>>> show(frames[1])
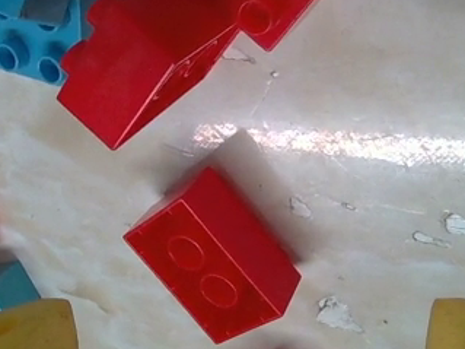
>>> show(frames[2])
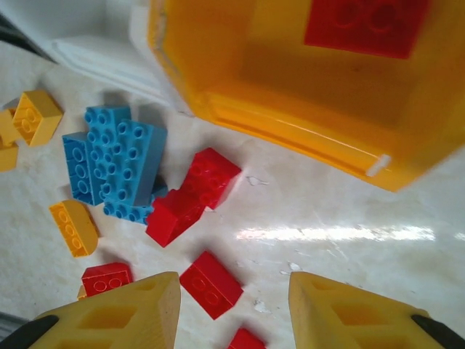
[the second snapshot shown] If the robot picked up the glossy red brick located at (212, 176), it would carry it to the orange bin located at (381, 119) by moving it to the right in the frame.
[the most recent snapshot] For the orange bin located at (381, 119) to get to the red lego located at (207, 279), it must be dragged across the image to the left.
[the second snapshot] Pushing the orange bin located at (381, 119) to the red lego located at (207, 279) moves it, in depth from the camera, farther
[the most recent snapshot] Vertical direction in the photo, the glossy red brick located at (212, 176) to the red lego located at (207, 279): down.
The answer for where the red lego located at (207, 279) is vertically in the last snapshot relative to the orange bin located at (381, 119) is down.
